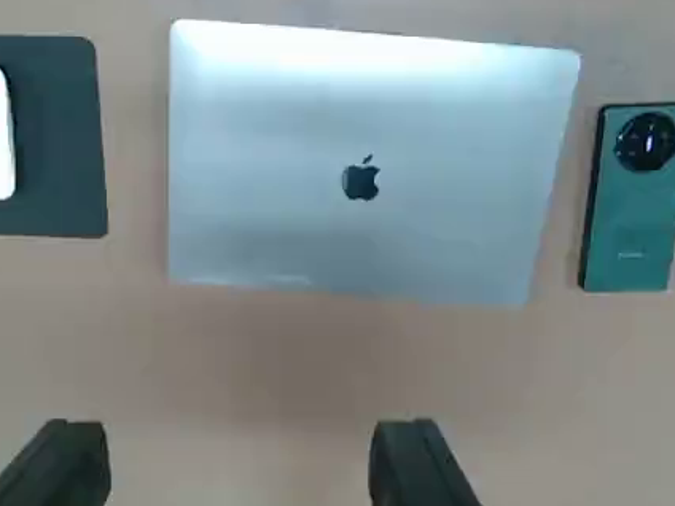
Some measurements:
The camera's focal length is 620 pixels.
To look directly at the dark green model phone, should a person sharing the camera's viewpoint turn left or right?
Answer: Right
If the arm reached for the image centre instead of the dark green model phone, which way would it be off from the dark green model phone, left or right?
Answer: Left
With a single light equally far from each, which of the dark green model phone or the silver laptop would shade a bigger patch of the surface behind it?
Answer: The silver laptop
